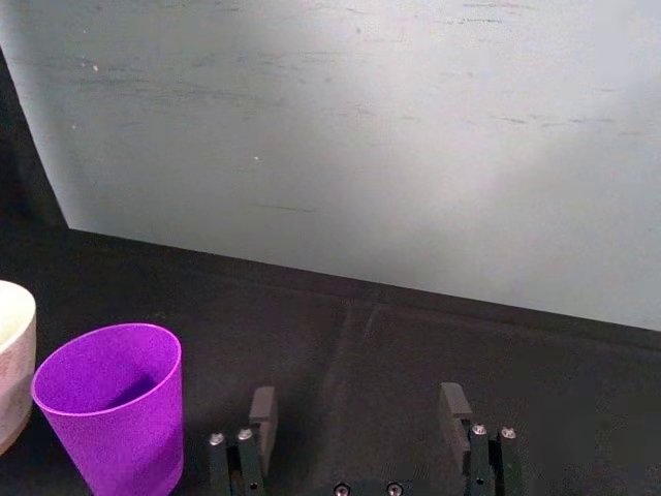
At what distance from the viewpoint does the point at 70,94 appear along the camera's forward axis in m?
0.791

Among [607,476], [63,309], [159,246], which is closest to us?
[607,476]

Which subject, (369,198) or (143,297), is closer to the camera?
(143,297)

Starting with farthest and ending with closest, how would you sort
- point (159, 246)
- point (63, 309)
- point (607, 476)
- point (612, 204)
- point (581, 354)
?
point (612, 204), point (159, 246), point (63, 309), point (581, 354), point (607, 476)

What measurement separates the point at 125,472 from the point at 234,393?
0.373 feet

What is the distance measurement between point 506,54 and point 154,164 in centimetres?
65.0

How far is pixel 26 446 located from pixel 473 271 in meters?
0.645

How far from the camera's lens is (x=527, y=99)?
57.7 centimetres

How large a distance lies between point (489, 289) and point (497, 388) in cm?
44.9

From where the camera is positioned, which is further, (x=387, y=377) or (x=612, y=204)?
(x=612, y=204)

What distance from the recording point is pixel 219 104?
0.713 metres

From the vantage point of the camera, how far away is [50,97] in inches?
31.79

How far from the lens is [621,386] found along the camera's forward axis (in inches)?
12.10

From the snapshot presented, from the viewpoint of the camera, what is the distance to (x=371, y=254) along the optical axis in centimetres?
75.6

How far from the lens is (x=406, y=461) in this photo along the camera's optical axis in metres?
0.250

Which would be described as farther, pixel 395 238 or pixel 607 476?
pixel 395 238

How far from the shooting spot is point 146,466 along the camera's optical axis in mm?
187

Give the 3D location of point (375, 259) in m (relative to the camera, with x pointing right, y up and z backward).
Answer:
(0.085, -0.021, -0.757)

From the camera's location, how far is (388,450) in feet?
0.837

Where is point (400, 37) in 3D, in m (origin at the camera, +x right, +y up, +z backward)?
(0.103, 0.308, -0.590)

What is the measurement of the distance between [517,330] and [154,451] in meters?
0.304

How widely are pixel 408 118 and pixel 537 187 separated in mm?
226

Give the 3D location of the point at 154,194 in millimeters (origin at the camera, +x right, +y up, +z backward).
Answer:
(-361, 111, -834)
